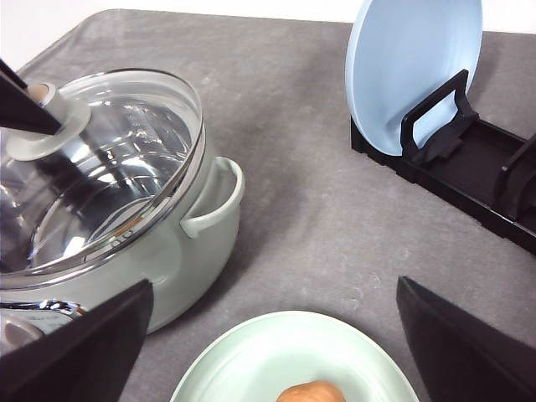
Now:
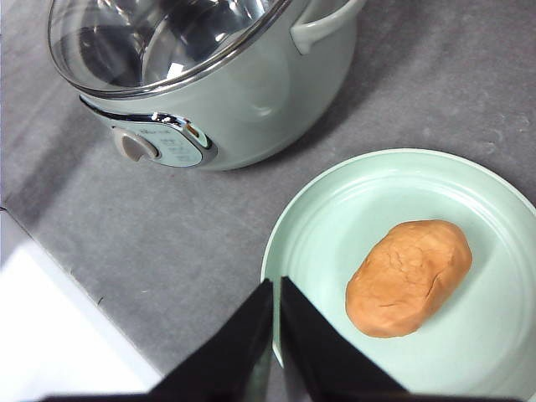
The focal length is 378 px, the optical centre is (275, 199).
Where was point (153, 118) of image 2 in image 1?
[42, 306]
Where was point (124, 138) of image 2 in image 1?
[7, 325]
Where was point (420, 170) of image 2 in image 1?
[302, 329]
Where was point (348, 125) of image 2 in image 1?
[239, 287]
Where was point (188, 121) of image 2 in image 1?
[78, 305]
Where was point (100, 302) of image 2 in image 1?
out of view
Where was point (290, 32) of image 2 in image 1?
[179, 224]
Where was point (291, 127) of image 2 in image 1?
[185, 297]
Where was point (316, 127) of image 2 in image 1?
[209, 291]
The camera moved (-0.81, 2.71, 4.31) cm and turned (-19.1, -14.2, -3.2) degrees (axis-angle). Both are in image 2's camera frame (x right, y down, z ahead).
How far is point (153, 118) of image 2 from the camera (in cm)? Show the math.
Match in image 1: (42, 306)
Lens distortion: small
Corrected for the turn = (42, 306) rotated by (19.1, 14.2, 3.2) degrees = (160, 163)
Shift in y = 163 - 118 = 45 px
Pixels from centre = 163 - 199 = -36 px
Depth = (focal length * move down - pixels from centre * move ahead) / shift = (378 * 2.71 - (-36) * 4.31) / 45 = (1024.38 - (-155.16)) / 45 = 1179.54 / 45 = 26.2 cm
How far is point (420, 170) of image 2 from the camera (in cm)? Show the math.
Match in image 1: (302, 329)
Lens distortion: small
Corrected for the turn = (302, 329) rotated by (19.1, 14.2, 3.2) degrees = (392, 204)
Shift in y = 204 - 170 = 34 px
Pixels from centre = 204 - 199 = 5 px
Depth = (focal length * move down - pixels from centre * move ahead) / shift = (378 * 2.71 - 5 * 4.31) / 34 = (1024.38 - 21.55) / 34 = 1002.83 / 34 = 29.5 cm
